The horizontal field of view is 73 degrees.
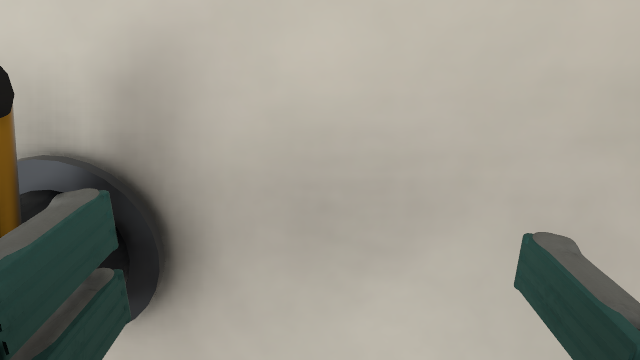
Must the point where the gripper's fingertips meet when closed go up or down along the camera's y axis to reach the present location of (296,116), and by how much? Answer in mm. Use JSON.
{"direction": "up", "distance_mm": 53}

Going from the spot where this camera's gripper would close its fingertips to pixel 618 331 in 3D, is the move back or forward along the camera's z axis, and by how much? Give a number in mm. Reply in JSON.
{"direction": "back", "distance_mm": 42}

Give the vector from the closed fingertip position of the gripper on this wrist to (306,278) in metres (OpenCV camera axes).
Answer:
(-0.007, 0.029, 0.100)

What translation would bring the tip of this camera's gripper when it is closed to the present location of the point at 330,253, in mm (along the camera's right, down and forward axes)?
(6, 15, 95)

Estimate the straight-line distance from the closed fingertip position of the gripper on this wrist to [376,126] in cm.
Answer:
9.0

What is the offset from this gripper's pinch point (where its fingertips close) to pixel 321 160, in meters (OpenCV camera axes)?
(0.001, -0.033, 0.078)

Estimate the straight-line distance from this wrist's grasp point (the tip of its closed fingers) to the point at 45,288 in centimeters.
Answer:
7.0

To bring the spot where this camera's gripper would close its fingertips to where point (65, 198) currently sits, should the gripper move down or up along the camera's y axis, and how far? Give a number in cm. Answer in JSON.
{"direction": "up", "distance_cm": 1.9}

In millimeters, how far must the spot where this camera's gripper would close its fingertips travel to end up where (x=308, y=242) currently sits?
94

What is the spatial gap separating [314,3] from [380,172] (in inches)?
3.25

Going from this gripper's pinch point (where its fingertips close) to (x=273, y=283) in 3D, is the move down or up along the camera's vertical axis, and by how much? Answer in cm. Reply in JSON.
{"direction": "down", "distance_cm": 3.2}

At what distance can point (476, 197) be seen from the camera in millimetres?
213

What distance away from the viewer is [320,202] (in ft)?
0.708

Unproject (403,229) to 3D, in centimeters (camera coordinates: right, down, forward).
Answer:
(4.3, 2.5, 22.0)

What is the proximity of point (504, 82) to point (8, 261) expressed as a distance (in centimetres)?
19.0

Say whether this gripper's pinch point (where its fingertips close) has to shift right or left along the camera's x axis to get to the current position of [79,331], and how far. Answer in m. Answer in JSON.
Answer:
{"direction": "left", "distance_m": 0.060}

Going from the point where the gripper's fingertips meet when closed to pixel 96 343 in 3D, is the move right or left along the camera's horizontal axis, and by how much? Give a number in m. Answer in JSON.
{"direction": "left", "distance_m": 0.060}

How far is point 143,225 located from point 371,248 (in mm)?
114

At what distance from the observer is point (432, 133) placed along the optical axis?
0.202m

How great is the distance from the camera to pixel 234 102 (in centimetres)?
20.0
